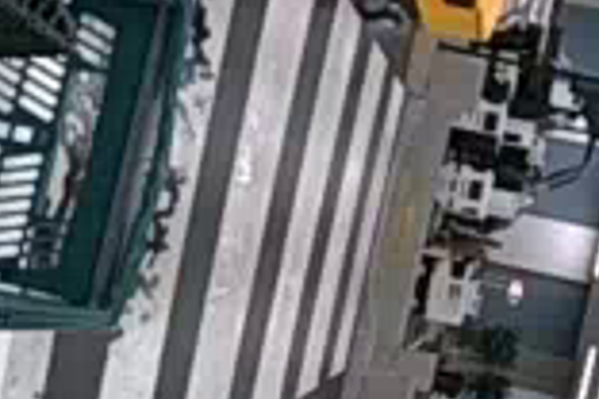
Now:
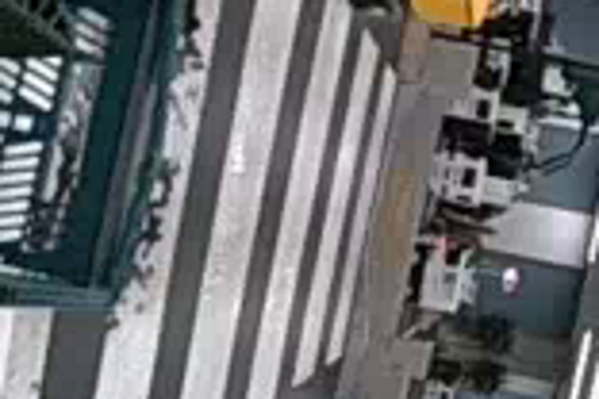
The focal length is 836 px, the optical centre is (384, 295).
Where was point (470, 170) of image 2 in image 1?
[476, 183]
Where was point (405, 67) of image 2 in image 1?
[412, 79]
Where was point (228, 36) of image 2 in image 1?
[237, 47]
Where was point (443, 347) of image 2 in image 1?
[447, 359]
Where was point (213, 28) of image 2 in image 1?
[222, 38]
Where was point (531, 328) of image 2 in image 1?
[535, 341]
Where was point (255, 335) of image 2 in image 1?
[259, 347]
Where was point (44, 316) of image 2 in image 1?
[43, 331]
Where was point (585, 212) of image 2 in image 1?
[592, 227]
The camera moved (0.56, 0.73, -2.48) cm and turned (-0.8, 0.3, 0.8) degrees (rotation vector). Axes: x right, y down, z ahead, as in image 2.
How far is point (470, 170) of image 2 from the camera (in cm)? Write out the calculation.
Match in image 1: (476, 183)
Lens distortion: small
Corrected for the turn = (476, 183) rotated by (0.8, -0.3, -0.8) degrees = (470, 170)
Shift in x = 470 − 470 = 0 px, too small to triangulate
Estimated depth ≈ 944.3 cm
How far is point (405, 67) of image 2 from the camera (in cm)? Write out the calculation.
Match in image 1: (412, 79)
Lens distortion: small
Corrected for the turn = (412, 79) rotated by (0.8, -0.3, -0.8) degrees = (405, 66)
Shift in y = 66 − 67 = -1 px, too small to triangulate
Estimated depth ≈ 649.9 cm
